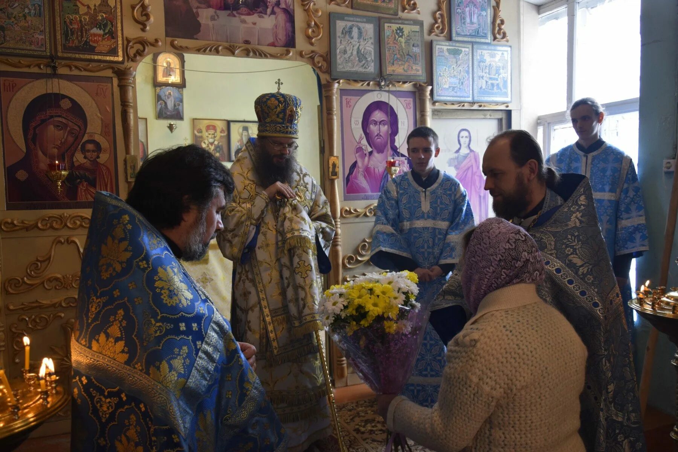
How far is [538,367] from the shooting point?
1.43 meters

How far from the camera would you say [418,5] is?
4930 millimetres

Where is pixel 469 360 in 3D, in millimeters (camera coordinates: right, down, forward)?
(359, 369, 1438)

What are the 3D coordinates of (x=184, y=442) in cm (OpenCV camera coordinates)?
(-42, 58, 142)

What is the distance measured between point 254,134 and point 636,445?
374 centimetres

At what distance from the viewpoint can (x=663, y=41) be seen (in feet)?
12.0

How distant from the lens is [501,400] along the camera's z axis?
4.75 feet

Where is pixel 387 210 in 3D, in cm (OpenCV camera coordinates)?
(37, -12, 405)

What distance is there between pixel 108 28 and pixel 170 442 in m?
3.43

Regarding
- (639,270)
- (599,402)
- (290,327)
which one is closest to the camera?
(599,402)

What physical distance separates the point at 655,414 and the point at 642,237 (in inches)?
49.0

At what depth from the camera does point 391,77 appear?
4.81 m

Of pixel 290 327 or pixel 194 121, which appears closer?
pixel 290 327

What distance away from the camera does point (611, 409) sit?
6.83ft

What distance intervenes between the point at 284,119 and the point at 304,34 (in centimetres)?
148

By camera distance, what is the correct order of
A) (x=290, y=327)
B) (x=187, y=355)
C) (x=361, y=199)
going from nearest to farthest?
(x=187, y=355), (x=290, y=327), (x=361, y=199)

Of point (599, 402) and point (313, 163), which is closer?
point (599, 402)

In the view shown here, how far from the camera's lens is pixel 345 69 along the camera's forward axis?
4.64 m

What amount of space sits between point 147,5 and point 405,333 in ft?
11.0

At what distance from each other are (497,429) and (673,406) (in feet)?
9.69

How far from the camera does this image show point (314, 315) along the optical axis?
124 inches

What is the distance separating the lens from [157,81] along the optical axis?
170 inches

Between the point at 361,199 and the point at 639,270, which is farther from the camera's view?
the point at 361,199
